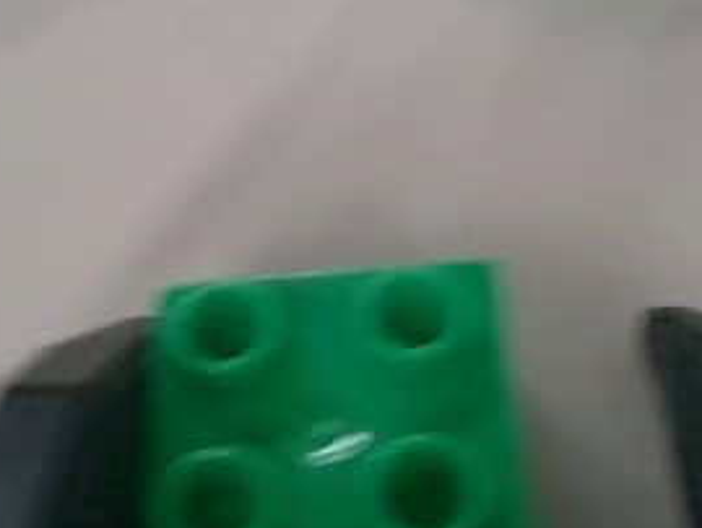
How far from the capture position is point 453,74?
0.428ft

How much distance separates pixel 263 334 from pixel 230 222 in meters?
0.031

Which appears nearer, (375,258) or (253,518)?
(253,518)

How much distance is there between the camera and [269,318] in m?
0.093

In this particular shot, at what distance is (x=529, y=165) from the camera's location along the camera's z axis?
12.1 cm

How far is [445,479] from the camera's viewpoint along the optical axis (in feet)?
0.272

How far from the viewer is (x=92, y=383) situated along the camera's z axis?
0.268 ft

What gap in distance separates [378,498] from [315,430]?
10 millimetres

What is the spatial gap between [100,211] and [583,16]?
0.219 feet

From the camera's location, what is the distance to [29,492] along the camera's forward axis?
0.227 feet

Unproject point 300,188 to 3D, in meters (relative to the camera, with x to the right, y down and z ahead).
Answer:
(-0.006, -0.009, 0.123)

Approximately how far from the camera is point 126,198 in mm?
124

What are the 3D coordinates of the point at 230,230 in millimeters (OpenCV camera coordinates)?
(-14, -4, 120)

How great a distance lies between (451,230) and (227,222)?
26 mm

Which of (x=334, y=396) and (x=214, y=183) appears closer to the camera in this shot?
(x=334, y=396)

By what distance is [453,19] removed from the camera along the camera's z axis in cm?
13.6

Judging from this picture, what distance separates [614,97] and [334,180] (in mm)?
36

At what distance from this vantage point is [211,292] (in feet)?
0.315

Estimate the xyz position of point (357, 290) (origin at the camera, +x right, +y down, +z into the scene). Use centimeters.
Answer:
(0.1, 0.2, 9.6)

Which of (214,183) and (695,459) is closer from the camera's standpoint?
(695,459)
